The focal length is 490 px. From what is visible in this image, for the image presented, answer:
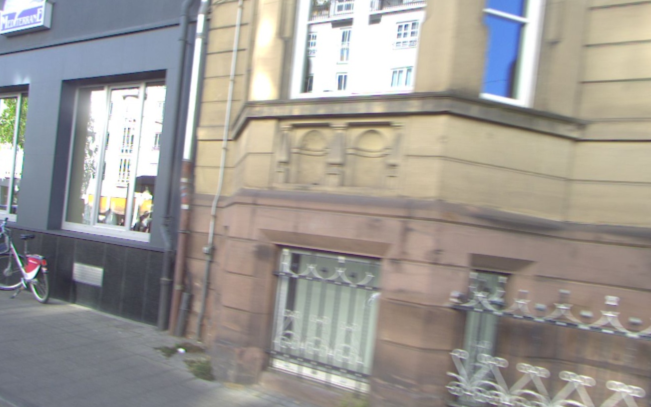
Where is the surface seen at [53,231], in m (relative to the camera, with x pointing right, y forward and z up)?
(-4.31, 7.59, -0.42)

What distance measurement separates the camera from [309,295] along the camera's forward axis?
5.50 metres

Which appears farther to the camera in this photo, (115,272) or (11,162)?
(11,162)

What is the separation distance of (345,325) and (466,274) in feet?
5.72

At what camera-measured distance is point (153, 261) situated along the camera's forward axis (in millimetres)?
6504

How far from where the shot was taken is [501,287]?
4.29 metres

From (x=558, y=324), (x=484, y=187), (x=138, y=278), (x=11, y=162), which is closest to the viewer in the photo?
(x=558, y=324)

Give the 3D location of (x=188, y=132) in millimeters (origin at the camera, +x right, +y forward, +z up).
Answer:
(-1739, 6267, 865)

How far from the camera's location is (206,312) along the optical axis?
5898 mm

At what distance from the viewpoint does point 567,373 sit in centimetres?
406

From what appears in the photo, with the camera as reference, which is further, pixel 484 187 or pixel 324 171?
pixel 324 171

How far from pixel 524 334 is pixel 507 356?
234mm

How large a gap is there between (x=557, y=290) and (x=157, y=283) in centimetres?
478

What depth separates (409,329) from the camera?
12.6 ft

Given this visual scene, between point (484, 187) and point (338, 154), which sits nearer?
point (484, 187)

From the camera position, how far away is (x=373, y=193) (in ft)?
13.7

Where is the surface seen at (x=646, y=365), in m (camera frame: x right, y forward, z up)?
(2.48, 3.84, -1.21)

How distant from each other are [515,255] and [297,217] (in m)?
1.83

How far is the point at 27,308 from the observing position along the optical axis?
6.57m

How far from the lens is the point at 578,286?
4.14m

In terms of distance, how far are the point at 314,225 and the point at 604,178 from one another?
7.96 feet

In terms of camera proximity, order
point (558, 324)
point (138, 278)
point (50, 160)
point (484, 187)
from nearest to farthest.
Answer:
point (558, 324) → point (484, 187) → point (138, 278) → point (50, 160)

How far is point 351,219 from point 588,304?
2.05 metres
